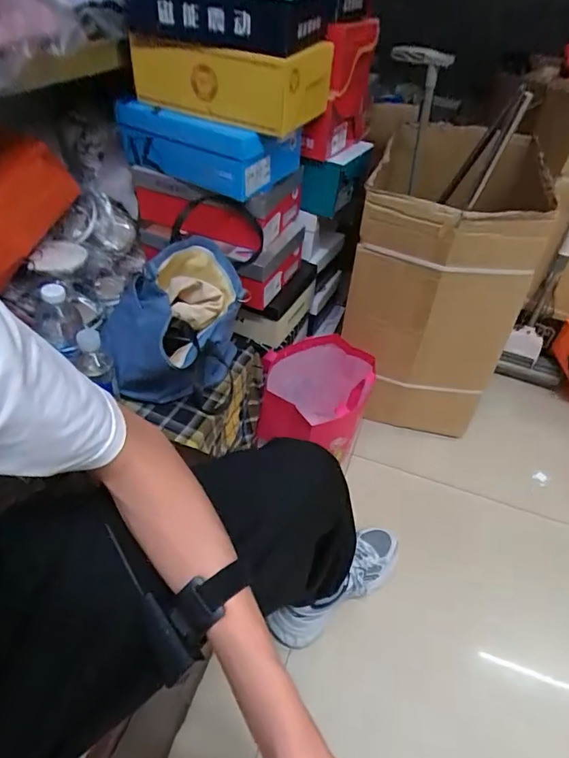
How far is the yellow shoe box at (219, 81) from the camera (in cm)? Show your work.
Edges: (134, 85), (329, 90)
Actual size ≈ 36.6 cm
Size in pixels = sqrt((329 - 134)^2 + (90 - 85)^2) = 195 px
Focal length ≈ 460 px
Distance from the camera = focal length * actual size / size in pixels = 460 * 36.6 / 195 = 86.3 cm
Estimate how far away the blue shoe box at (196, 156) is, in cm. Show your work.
Edges: (118, 131), (298, 167)
Actual size ≈ 38.4 cm
Size in pixels = sqrt((298 - 118)^2 + (167 - 131)^2) = 184 px
Distance from the camera = focal length * actual size / size in pixels = 460 * 38.4 / 184 = 96.0 cm
